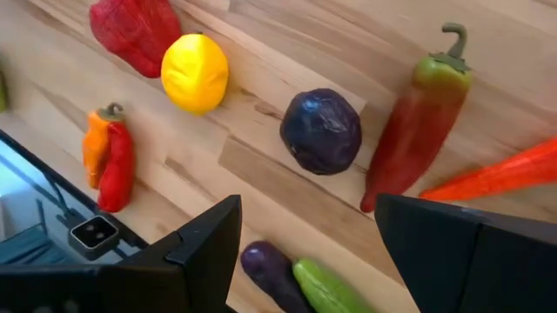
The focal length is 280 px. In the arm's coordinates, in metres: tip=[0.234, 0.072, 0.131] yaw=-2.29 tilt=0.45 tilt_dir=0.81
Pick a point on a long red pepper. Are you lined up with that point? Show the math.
Long red pepper: pixel (418, 122)
Spot straight below the gripper: (362, 140)
Gap right in the picture ≈ 0.033 m
Gap up in the picture ≈ 0.014 m
Picture right, in the arm's axes = (cos(yaw), sin(yaw)) = (cos(-2.29), sin(-2.29)) = (-0.659, -0.752)
Picture up, in the arm's axes = (-sin(yaw), cos(yaw)) = (0.752, -0.659)
Move = gap right × picture right + gap up × picture up = 0.033 × (-0.659, -0.752) + 0.014 × (0.752, -0.659) = (-0.011, -0.034) m
Goal = tip + move = (0.234, 0.072) + (-0.011, -0.034) = (0.223, 0.038) m
Length of the move = √((-0.011)² + (-0.034)²) = 0.036 m
Lined up (within 0.02 m)? 0.036 ≥ 0.02, so no
